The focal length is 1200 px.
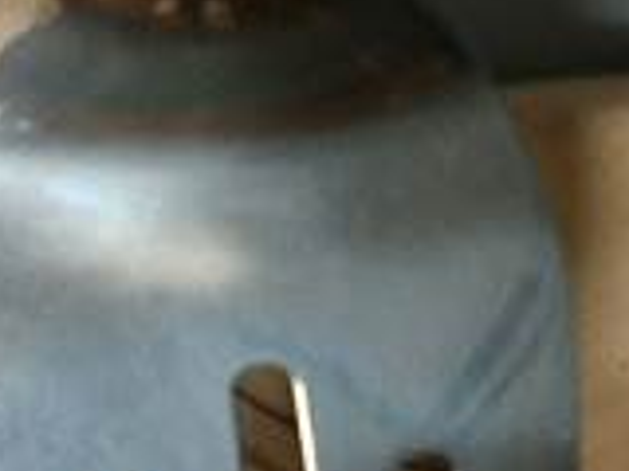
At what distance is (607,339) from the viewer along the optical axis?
0.370ft

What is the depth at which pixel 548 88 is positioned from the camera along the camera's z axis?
0.107 m

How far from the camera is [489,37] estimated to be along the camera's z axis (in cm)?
11.6

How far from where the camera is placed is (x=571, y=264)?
109 mm

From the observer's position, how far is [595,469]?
0.393 feet

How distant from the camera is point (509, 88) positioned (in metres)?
0.108

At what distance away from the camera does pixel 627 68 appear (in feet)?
0.388

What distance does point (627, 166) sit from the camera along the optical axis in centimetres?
10.4
